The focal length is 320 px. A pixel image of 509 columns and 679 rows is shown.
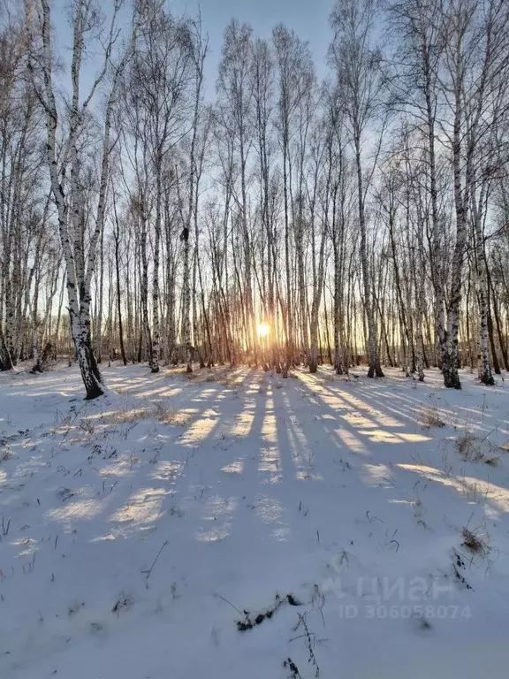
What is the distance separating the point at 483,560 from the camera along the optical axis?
2.69 metres

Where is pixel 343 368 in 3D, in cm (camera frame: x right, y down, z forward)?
(444, 144, 1600)

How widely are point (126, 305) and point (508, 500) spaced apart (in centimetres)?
2905

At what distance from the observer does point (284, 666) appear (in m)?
1.97

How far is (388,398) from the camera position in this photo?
918 centimetres

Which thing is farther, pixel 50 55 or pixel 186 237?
pixel 186 237

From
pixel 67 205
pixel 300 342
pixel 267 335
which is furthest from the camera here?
pixel 300 342

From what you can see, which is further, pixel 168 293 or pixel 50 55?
pixel 168 293

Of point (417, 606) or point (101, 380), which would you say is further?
point (101, 380)

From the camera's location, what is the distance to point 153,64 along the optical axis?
12531 millimetres

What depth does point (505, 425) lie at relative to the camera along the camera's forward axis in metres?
6.25

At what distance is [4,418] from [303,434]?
562 centimetres

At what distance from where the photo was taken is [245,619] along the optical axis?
2223 mm

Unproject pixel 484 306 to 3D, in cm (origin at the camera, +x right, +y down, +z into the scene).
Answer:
(873, -126, 1213)

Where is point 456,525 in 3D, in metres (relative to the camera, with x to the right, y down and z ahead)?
(1.96, 1.81, 3.11)

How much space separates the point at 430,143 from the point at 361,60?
543 cm

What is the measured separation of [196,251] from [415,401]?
14.9m

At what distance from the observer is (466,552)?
277cm

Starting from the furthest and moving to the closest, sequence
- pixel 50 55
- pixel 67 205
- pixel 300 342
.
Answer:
pixel 300 342
pixel 67 205
pixel 50 55

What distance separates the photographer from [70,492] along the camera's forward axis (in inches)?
140

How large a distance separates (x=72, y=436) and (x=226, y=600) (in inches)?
152

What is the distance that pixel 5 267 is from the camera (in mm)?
14492

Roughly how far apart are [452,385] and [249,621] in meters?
10.4
